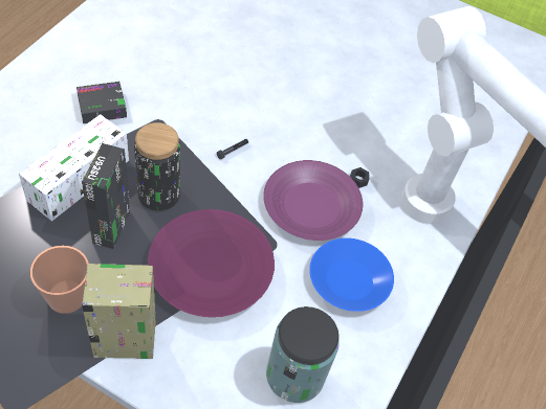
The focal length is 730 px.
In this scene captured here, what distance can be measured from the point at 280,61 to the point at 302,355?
2.428 ft

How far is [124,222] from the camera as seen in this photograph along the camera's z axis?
1229mm

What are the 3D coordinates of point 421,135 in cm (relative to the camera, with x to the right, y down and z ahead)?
(28.9, -13.4, 143.3)

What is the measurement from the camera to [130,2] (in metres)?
1.578

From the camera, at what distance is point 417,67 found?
1.548 metres

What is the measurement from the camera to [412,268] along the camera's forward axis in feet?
4.091

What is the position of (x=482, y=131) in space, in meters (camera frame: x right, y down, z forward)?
(0.326, -0.114, 1.150)

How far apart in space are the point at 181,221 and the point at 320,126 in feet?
1.180

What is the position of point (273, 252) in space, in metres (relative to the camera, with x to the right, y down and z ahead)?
(0.000, 0.080, 1.206)

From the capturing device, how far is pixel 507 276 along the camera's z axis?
2.283 meters

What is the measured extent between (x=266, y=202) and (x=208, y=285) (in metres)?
0.188

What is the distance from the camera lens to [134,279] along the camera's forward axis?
986 mm

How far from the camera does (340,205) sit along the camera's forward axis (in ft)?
4.280

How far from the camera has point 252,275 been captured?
1.194 meters

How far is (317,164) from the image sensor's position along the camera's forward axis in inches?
52.58
